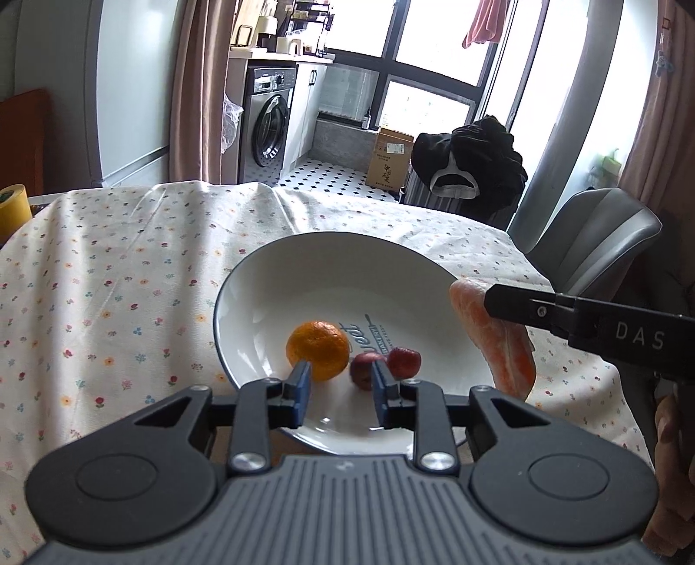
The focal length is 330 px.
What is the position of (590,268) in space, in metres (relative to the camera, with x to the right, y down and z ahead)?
(0.729, -0.062, 0.744)

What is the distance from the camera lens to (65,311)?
185mm

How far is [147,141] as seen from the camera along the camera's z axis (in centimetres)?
80.4

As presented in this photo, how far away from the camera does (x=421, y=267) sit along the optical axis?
0.286m

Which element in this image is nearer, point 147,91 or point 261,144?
point 147,91

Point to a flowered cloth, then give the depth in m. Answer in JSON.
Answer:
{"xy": [108, 283], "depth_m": 0.232}

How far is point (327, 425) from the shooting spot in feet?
0.603

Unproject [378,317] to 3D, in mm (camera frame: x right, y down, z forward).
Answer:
(30, 22, 267)

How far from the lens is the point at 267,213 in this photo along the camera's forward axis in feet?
1.198

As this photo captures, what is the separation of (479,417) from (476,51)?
283.5 cm

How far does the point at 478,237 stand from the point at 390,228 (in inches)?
5.85

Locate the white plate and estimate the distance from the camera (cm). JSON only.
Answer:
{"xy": [269, 278], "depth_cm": 24.5}

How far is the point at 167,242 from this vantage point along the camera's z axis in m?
0.290

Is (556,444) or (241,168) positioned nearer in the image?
(556,444)

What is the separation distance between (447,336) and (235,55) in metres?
1.468

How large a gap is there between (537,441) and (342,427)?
143 millimetres

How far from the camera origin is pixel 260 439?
0.067 metres

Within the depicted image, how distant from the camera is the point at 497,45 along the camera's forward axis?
69.65 inches

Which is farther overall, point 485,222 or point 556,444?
point 485,222
